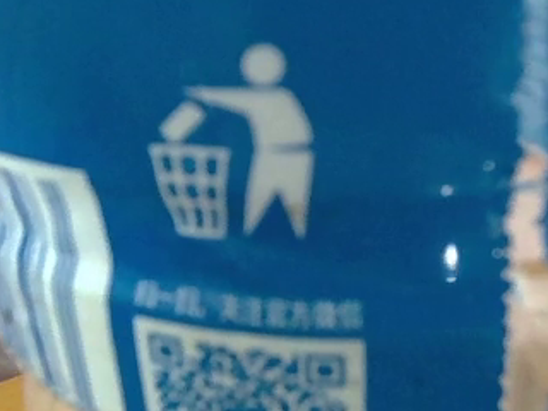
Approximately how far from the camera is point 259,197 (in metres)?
0.054

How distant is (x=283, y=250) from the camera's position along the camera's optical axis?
5.5 cm

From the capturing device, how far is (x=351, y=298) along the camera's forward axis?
2.13 inches

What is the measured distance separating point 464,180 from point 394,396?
1.9 centimetres

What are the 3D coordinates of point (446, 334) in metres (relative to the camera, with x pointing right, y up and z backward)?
(0.014, -0.010, -0.055)

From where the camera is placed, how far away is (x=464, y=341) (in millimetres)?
55

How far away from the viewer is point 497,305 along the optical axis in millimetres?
56

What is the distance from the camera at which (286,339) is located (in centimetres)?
5.6

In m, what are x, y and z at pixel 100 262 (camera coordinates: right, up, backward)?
(-0.015, -0.005, -0.060)

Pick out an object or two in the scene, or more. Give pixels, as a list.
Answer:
- blue-label bottle (283, 40)

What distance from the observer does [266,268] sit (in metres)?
0.055

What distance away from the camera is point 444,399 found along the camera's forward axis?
2.23 inches
